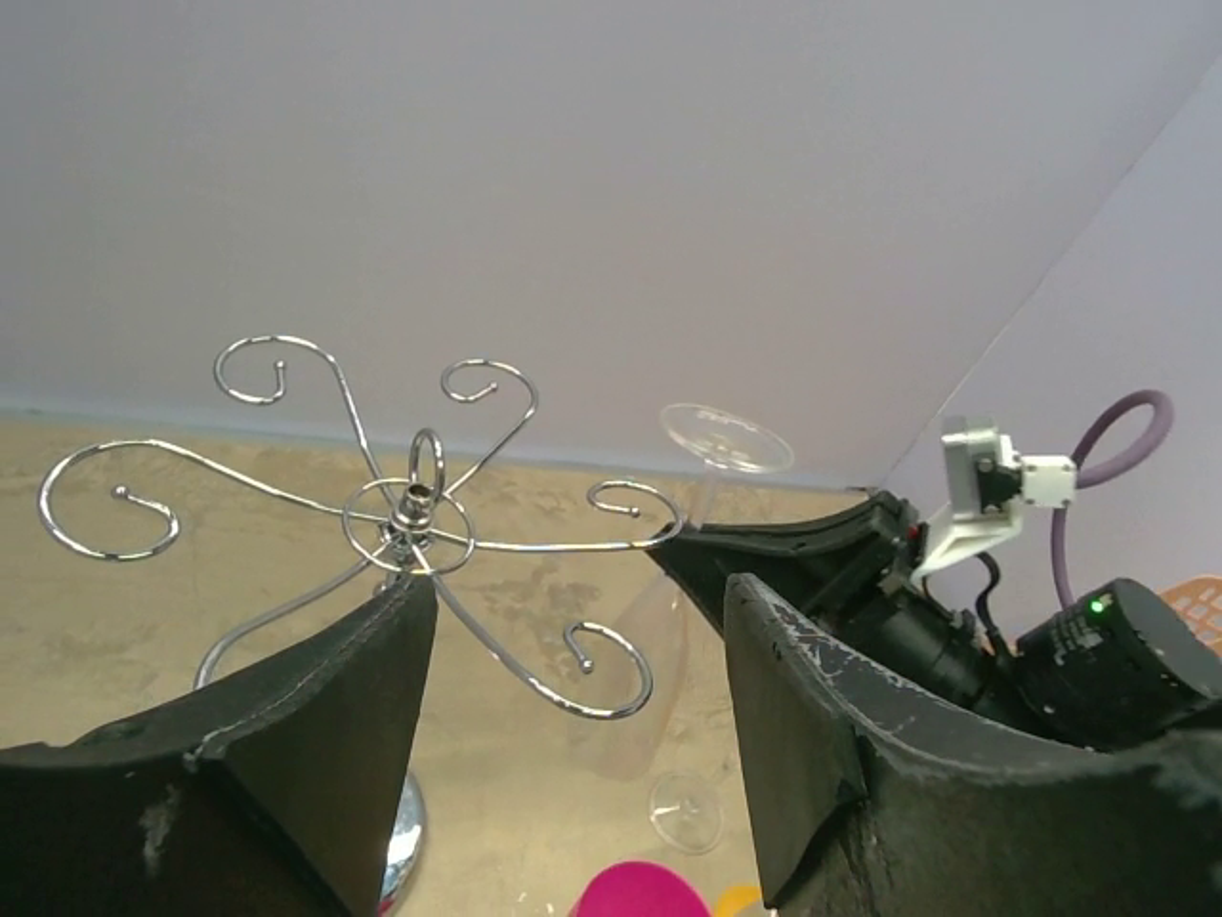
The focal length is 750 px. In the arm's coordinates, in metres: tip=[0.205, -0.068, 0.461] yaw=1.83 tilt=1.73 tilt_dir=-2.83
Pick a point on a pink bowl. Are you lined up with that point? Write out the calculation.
Pink bowl: pixel (631, 889)
Going straight down, the gripper lands: below the image
Error right in the image ≈ 0.130 m
Error up in the image ≈ 0.077 m
Image right, in the arm's axes = (cos(yaw), sin(yaw)) = (cos(1.83), sin(1.83)) = (-0.256, 0.967)
Image up, in the arm's axes = (-sin(yaw), cos(yaw)) = (-0.967, -0.256)
Move = error right × image right + error up × image up = 0.130 × (-0.256, 0.967) + 0.077 × (-0.967, -0.256) = (-0.108, 0.106) m
New position = tip + move = (0.205, -0.068) + (-0.108, 0.106) = (0.097, 0.038) m
Length of the move = √((-0.108)² + 0.106²) = 0.151 m
Lined up (within 0.02 m)? 0.151 ≥ 0.02, so no
